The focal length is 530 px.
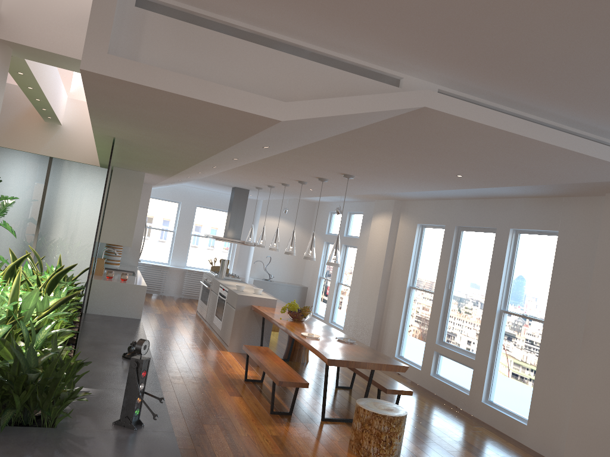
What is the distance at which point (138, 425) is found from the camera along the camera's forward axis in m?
3.44

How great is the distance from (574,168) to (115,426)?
134 inches

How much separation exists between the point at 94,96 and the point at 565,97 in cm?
240

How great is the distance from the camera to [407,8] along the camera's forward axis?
2.07 meters

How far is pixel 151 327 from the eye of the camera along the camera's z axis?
27.2 feet

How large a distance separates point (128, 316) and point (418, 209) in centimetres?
460

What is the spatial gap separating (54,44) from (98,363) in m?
2.75

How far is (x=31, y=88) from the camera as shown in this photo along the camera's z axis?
4.93 meters

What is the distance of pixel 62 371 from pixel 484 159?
3.09m

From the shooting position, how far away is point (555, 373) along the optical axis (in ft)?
17.9

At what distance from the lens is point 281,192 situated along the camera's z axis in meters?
9.24

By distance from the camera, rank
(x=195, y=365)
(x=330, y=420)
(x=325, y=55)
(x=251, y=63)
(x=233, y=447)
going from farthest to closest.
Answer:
1. (x=195, y=365)
2. (x=330, y=420)
3. (x=233, y=447)
4. (x=325, y=55)
5. (x=251, y=63)

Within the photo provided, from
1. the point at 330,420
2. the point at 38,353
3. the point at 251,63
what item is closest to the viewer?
the point at 251,63

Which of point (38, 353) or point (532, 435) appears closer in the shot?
point (38, 353)

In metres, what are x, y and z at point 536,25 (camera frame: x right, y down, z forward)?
(0.89, -0.78, 2.03)

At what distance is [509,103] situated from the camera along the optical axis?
2.98m

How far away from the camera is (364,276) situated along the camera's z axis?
30.9 ft

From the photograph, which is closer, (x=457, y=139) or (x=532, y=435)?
(x=457, y=139)

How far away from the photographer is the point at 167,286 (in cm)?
1200

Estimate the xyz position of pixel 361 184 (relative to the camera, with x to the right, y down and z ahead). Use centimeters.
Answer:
(67, -52, 628)

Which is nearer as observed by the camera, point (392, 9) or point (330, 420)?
point (392, 9)

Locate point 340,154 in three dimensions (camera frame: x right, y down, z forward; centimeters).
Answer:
(30, -63, 451)

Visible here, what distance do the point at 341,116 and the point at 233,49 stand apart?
1.98ft
